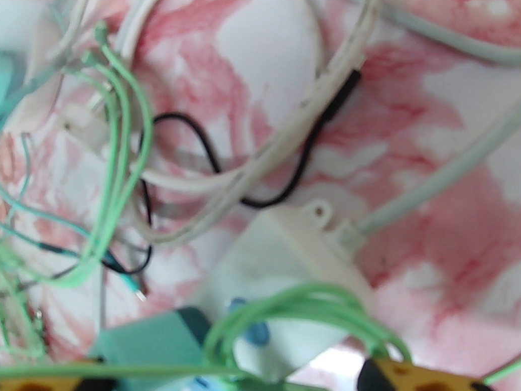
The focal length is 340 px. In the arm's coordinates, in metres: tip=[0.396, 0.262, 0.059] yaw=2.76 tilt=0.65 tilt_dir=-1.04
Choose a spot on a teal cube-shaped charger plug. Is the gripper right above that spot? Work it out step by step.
Teal cube-shaped charger plug: at (170, 338)
Going straight down, the gripper lands at: (279, 350)
Gap right in the picture ~ -0.033 m
Gap up in the picture ~ 0.006 m
Picture right, in the arm's axes = (cos(yaw), sin(yaw)) = (cos(2.76), sin(2.76)) = (-0.928, 0.372)
Picture up, in the arm's axes = (-sin(yaw), cos(yaw)) = (-0.372, -0.928)
Move = gap right * picture right + gap up * picture up = -0.033 * (-0.928, 0.372) + 0.006 * (-0.372, -0.928) = (0.028, -0.018) m
Goal = tip + move = (0.396, 0.262) + (0.028, -0.018) = (0.424, 0.244) m
Length of the move = sqrt(0.028**2 + (-0.018)**2) = 0.033 m
Lined up (within 0.02 m)? 0.033 >= 0.02, so no
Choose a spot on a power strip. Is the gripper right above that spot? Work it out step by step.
Power strip: at (286, 249)
Going straight down, the gripper lands at: (279, 350)
Gap right in the picture ~ 0.002 m
Gap up in the picture ~ 0.038 m
Picture right, in the arm's axes = (cos(yaw), sin(yaw)) = (cos(2.76), sin(2.76)) = (-0.928, 0.372)
Picture up, in the arm's axes = (-sin(yaw), cos(yaw)) = (-0.372, -0.928)
Move = gap right * picture right + gap up * picture up = 0.002 * (-0.928, 0.372) + 0.038 * (-0.372, -0.928) = (-0.016, -0.035) m
Goal = tip + move = (0.396, 0.262) + (-0.016, -0.035) = (0.380, 0.227) m
Length of the move = sqrt((-0.016)**2 + (-0.035)**2) = 0.038 m
Lined up (within 0.02 m)? 0.038 >= 0.02, so no
